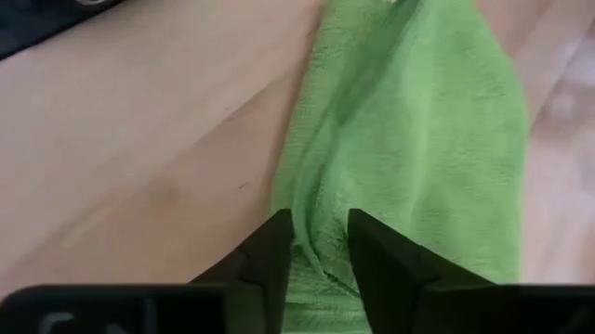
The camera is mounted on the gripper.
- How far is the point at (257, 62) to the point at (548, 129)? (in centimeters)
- It comes to 23 cm.
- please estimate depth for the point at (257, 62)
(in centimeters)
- Depth: 13 cm.
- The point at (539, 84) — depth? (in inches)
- Maybe 9 in.
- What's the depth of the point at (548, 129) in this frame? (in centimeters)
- Somewhere near 22 cm.
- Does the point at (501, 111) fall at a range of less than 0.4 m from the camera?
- yes
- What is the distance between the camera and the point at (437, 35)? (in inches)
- Looks like 7 in.
